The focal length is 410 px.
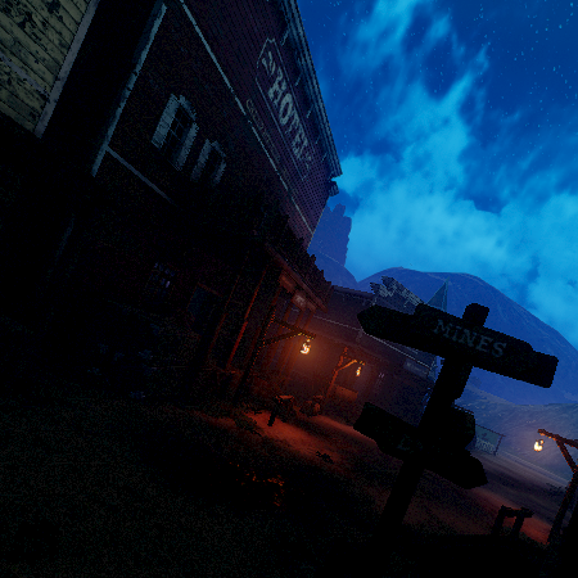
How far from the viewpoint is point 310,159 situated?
20809mm

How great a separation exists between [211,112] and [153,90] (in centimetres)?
251

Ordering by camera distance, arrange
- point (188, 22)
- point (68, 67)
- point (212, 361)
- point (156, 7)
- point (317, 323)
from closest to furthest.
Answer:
point (68, 67) → point (156, 7) → point (188, 22) → point (212, 361) → point (317, 323)

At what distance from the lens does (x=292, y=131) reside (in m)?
18.0

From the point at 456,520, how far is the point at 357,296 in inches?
710

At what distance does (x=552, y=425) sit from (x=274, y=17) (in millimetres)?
86808

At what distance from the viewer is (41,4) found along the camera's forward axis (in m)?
7.41

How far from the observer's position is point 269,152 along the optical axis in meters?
16.8

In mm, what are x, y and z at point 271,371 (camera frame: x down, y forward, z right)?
(3928, 18838, -844)

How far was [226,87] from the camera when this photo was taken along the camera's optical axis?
42.7 feet

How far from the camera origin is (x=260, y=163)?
644 inches

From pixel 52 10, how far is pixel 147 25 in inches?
104

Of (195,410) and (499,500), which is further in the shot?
(499,500)

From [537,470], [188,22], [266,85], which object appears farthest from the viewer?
[537,470]

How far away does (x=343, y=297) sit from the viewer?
28.1 metres

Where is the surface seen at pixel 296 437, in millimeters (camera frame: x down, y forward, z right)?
(4467, 11906, 191)

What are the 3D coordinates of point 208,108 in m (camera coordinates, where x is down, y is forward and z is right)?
(-5.19, 12.51, -2.38)

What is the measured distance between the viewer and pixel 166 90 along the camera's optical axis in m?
10.8

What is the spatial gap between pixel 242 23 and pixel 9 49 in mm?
7514

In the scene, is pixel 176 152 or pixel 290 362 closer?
pixel 176 152

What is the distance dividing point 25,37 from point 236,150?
7.78 meters

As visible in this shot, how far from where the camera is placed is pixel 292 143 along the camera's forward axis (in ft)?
60.3

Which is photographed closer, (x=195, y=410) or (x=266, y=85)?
(x=195, y=410)
